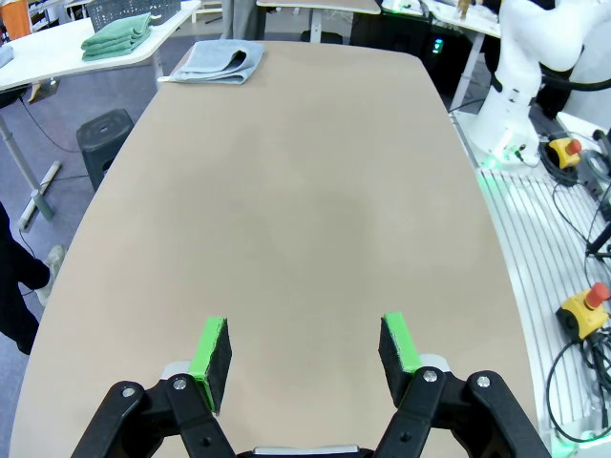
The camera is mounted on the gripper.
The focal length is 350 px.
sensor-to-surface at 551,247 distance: 62 cm
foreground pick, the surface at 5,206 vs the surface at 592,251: The surface at 592,251
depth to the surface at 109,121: 135 cm
